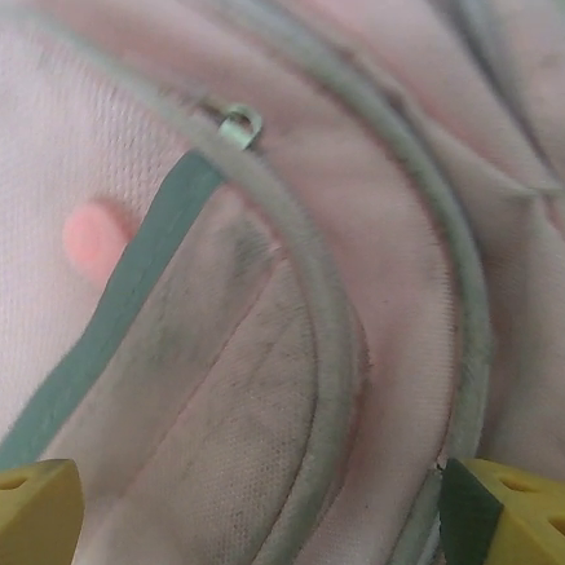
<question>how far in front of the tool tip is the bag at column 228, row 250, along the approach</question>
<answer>22 millimetres.</answer>
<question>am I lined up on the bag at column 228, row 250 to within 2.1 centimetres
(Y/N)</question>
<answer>N.</answer>
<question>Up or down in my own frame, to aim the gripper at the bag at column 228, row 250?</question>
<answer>Up.</answer>
